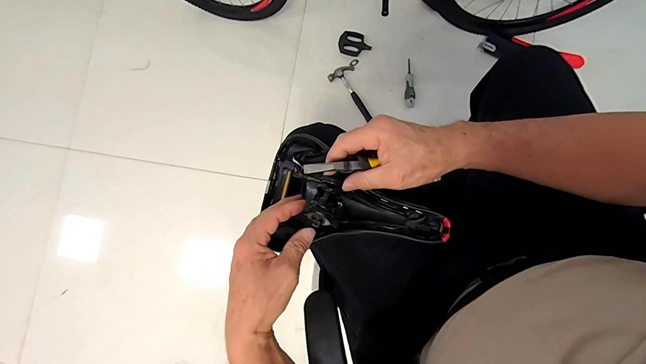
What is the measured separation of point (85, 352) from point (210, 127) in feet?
2.947

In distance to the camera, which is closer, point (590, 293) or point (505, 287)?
point (590, 293)

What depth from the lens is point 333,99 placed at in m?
1.011

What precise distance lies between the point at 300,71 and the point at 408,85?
0.375 metres

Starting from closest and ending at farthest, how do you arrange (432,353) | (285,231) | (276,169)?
(432,353), (285,231), (276,169)

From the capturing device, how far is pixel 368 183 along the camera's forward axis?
1.052 ft

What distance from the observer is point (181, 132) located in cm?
104.3

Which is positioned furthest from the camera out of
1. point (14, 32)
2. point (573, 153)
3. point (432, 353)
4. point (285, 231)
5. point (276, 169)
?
point (14, 32)

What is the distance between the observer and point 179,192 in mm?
1044

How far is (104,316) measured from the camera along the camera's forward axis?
1.010m

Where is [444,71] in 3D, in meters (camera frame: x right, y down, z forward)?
(0.440, -0.399, 1.052)

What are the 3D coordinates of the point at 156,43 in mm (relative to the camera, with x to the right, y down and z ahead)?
(-603, -501, 1053)

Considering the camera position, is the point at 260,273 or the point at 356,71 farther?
the point at 356,71

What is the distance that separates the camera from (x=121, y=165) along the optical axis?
1031 millimetres

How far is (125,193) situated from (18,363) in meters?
0.698

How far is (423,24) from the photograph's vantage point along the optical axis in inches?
39.04

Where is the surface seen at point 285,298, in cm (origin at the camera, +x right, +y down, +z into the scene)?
(-3.8, 11.7, 29.3)

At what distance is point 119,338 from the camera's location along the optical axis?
3.329ft

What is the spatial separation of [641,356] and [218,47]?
1273 mm

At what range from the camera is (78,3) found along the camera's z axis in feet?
3.696

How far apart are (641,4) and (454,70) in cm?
65.5

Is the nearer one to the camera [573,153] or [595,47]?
[573,153]

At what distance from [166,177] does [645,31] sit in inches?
72.47
